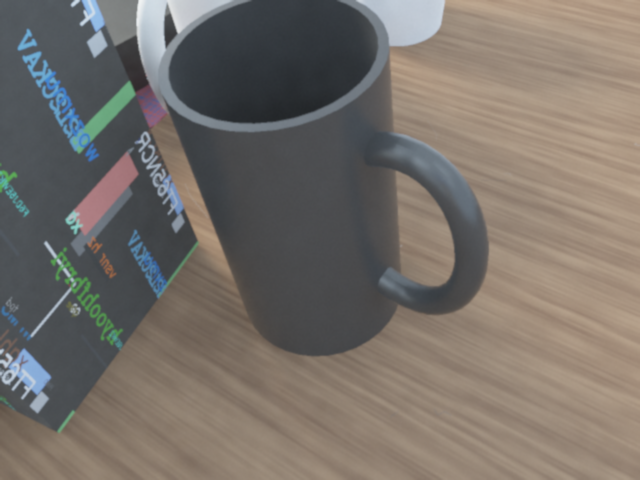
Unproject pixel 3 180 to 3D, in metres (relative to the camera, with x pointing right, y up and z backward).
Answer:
(-0.091, 0.017, -0.189)

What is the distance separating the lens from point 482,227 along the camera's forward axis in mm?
180

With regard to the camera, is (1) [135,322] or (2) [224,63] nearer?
(2) [224,63]

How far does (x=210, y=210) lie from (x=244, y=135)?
47 millimetres

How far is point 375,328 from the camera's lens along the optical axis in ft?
0.82

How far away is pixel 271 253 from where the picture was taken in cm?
20.2

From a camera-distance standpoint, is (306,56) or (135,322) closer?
(306,56)

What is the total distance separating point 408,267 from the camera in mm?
271

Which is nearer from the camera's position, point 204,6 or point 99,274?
point 99,274

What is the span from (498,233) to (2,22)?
19.7 cm

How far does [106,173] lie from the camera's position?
0.744 feet

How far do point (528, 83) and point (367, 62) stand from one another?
0.16 metres

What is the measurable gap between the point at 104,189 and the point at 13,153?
0.136ft

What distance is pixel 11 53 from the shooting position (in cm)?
18.0

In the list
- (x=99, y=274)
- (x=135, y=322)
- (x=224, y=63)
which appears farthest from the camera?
(x=135, y=322)

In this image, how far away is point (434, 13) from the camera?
14.04 inches

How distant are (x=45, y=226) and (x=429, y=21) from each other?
9.42 inches

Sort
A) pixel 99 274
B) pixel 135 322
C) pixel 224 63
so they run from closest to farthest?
pixel 224 63 → pixel 99 274 → pixel 135 322

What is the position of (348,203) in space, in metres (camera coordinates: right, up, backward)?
(0.008, 0.011, -0.191)

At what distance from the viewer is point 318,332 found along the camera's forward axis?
0.24 metres

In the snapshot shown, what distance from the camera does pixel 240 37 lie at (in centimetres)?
20.9

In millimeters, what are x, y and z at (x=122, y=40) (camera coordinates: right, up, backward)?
(-97, 97, -321)

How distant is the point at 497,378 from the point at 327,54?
0.419 ft
